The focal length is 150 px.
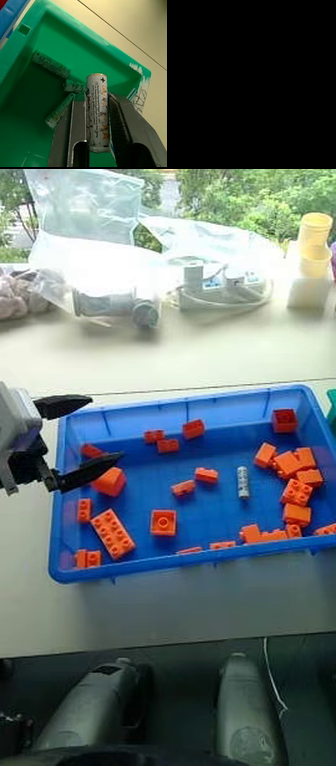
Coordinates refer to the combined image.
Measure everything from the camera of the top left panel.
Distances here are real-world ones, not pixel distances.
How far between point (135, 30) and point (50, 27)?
8.29 inches

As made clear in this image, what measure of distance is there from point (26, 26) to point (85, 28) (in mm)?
51

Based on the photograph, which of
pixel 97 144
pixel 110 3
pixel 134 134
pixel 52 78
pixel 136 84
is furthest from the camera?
pixel 110 3

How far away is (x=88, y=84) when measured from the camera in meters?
0.096

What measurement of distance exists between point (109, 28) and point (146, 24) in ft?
0.344

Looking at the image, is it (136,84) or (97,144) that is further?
(136,84)

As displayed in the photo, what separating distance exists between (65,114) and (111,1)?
264 millimetres

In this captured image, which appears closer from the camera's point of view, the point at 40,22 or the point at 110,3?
the point at 40,22

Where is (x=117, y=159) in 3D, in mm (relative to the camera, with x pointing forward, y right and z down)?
(70, 16, 36)

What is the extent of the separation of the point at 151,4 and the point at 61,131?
1.200 ft

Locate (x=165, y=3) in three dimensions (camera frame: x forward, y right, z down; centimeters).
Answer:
(35.9, 18.8, -18.4)

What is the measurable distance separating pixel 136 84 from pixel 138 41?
16.0cm

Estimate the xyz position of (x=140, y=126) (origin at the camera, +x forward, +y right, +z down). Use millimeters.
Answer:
(64, 24, 18)

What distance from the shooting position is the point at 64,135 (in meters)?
0.061

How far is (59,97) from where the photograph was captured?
19.9 cm

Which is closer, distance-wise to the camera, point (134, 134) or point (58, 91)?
point (134, 134)

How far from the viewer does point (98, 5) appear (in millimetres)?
254

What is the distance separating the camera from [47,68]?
189 mm

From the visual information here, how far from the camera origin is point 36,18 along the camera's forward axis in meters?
0.111

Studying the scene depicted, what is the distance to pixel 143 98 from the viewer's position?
0.159 metres

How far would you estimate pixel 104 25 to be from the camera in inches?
9.96

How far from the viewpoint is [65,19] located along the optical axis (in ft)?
0.408

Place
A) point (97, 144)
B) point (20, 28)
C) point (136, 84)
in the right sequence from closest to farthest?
point (97, 144)
point (20, 28)
point (136, 84)
